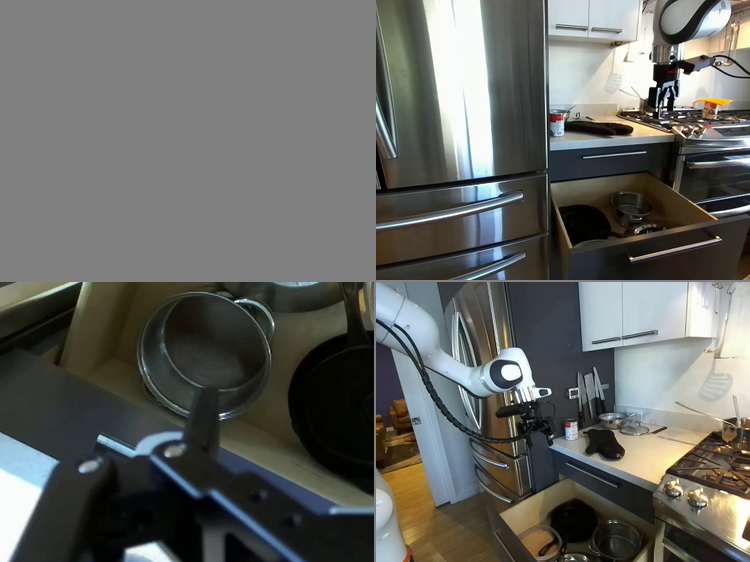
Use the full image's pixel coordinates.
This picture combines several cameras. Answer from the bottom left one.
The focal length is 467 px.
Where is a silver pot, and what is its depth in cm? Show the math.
Pixel: (204, 353)
Edges: (151, 317), (257, 398)
Size in pixels = sqrt((257 - 151)^2 + (398 - 317)^2) = 133 px
Physical size: about 21.8 cm
Distance = focal length * physical size / size in pixels = 467 * 21.8 / 133 = 76.5 cm
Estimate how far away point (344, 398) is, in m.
0.77
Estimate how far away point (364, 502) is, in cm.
78.5
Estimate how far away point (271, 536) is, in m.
0.08
